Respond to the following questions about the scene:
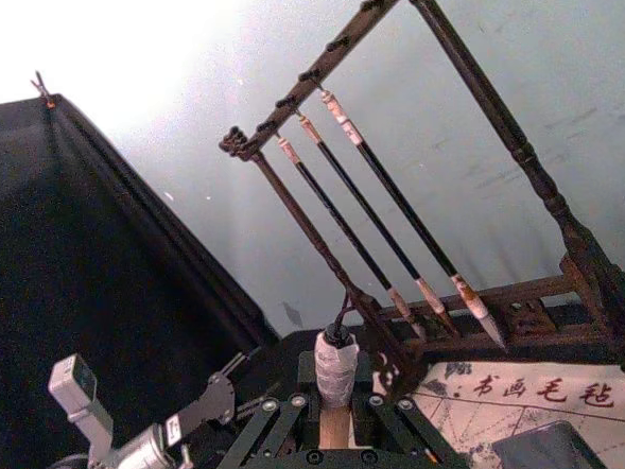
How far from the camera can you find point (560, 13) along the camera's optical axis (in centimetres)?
30.3

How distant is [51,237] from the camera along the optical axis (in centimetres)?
95.8

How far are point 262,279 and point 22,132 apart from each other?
2.238ft

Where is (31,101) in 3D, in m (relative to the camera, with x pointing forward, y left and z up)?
(1.029, 0.699, 0.331)

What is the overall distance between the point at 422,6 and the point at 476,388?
35.7 cm

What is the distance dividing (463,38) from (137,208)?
907mm

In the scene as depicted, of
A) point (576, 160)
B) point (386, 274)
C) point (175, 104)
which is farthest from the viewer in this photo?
point (175, 104)

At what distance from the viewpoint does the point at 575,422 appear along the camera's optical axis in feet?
1.04

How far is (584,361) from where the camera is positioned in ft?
1.18

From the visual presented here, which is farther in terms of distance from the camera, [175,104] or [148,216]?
[148,216]

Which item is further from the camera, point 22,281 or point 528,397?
point 22,281

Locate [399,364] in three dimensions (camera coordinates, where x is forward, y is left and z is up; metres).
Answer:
(0.483, -0.101, -0.150)

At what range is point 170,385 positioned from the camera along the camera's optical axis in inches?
38.67

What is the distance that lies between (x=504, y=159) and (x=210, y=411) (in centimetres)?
42.1

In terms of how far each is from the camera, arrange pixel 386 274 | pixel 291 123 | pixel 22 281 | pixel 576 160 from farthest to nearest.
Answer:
pixel 22 281 > pixel 386 274 > pixel 291 123 > pixel 576 160

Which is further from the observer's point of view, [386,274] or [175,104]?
[175,104]

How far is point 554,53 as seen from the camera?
32.1 cm

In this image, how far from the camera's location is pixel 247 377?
3.212 feet

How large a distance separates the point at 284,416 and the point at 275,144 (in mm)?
541

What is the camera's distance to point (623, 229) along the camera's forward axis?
14.38 inches

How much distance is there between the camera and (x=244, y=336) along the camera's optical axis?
1069 mm

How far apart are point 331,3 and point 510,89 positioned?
20.3 cm

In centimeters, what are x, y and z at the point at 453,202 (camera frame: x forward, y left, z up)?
(47.2, -16.0, 3.7)
